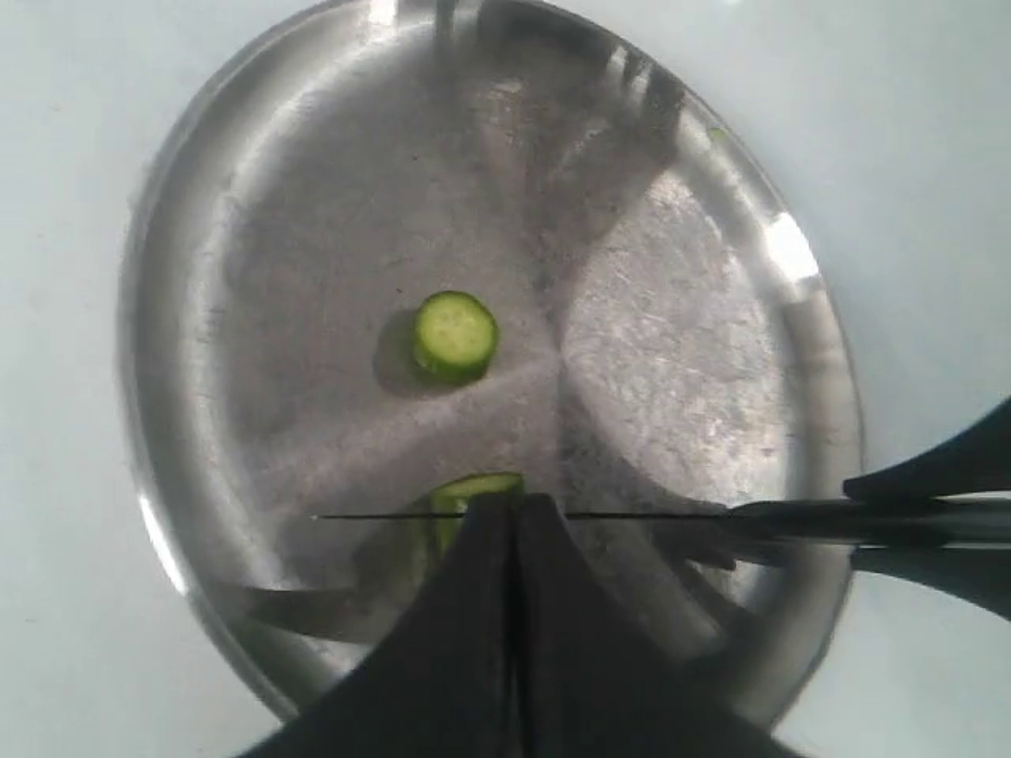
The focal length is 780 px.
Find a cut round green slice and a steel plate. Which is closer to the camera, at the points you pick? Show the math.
Cut round green slice: at (454, 327), depth: about 22.4 cm
Steel plate: at (387, 153), depth: about 24.7 cm
Compare the depths: 22.4 < 24.7
Closer to the camera: cut round green slice
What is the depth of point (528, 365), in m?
0.246
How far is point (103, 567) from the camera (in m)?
0.169
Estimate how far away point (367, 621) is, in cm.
19.3
